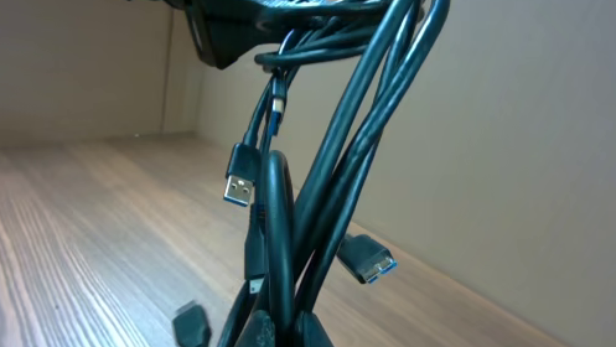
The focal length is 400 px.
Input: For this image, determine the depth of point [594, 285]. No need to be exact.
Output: 60 centimeters.
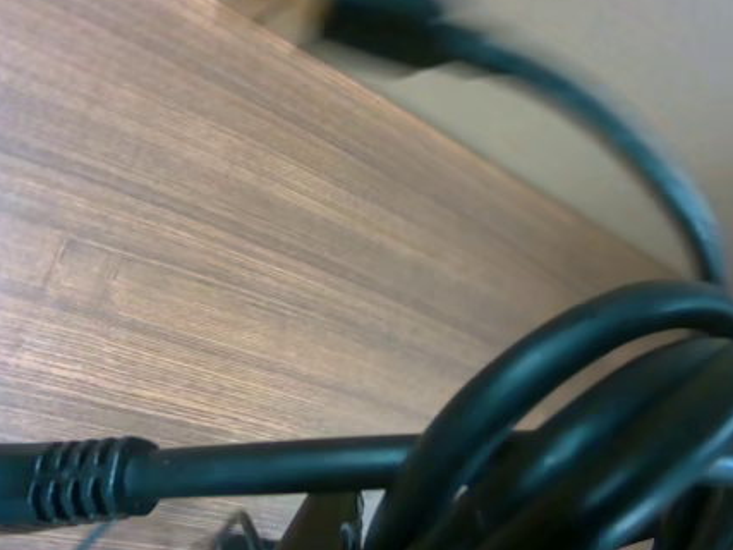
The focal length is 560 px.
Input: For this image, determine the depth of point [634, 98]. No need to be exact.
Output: 57 centimeters.
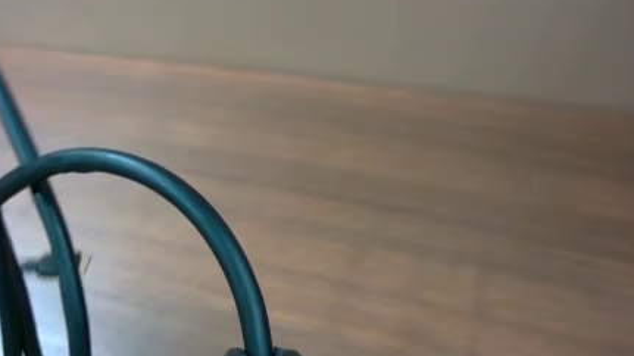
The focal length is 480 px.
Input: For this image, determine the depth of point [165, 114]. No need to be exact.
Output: 60 centimeters.
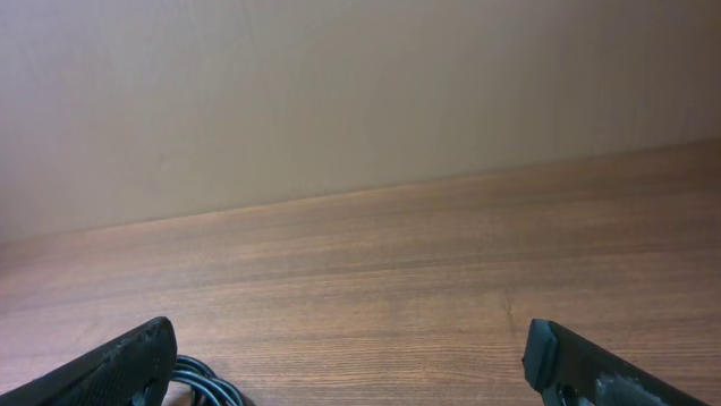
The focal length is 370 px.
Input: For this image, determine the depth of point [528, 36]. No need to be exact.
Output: 52 centimeters.
